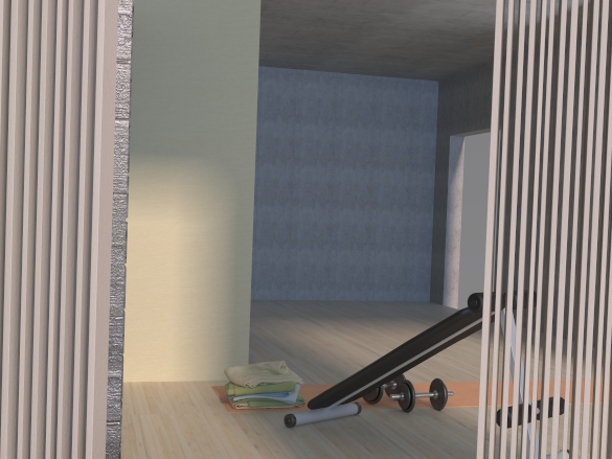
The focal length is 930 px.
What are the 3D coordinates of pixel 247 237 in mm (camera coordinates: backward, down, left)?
(-5747, 53, 358)

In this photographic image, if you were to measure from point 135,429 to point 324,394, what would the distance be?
2.97 ft

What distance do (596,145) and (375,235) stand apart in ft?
29.7

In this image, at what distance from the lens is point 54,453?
2.10 metres

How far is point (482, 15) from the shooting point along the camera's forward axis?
7735 millimetres

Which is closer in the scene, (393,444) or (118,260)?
(118,260)

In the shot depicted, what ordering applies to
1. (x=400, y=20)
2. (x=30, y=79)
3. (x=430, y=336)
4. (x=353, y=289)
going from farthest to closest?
(x=353, y=289), (x=400, y=20), (x=430, y=336), (x=30, y=79)

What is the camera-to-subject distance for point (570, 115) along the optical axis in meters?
2.34

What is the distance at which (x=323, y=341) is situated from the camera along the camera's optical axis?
763 centimetres

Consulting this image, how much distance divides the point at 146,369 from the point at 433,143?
6.75 metres

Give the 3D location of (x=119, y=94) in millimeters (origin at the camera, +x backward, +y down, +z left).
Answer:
(-2591, -369, 508)

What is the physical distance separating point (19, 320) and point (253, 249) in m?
9.01

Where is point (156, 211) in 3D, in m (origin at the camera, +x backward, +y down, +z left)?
(-5.62, -0.10, 0.89)

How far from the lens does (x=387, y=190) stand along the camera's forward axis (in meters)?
11.5

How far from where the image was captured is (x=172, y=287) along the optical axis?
5.65 m

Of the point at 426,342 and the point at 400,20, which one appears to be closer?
the point at 426,342

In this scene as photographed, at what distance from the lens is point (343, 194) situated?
1133 cm

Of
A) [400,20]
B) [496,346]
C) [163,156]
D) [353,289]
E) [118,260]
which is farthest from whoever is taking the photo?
[353,289]

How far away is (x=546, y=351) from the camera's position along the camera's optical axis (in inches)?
92.5

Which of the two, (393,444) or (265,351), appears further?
(265,351)

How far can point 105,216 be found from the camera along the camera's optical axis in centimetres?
211

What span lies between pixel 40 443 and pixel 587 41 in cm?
706

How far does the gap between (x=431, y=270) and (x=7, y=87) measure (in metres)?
9.82
